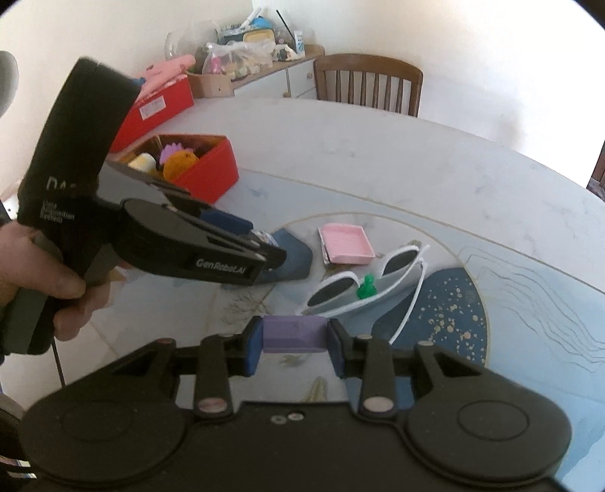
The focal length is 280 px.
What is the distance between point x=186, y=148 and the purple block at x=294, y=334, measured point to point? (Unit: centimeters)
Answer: Roughly 36.4 centimetres in a straight line.
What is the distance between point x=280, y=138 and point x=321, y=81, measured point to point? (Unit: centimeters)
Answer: Roughly 78.3 centimetres in a straight line.
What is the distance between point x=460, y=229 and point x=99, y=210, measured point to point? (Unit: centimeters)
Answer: Roughly 31.8 centimetres in a straight line.
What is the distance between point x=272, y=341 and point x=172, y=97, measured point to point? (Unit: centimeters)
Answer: Roughly 74.5 centimetres in a straight line.
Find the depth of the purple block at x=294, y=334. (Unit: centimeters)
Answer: Roughly 12.7 centimetres from the viewpoint.
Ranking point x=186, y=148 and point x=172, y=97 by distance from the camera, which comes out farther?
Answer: I'd go with point x=172, y=97.
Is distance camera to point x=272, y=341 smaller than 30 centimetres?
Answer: yes
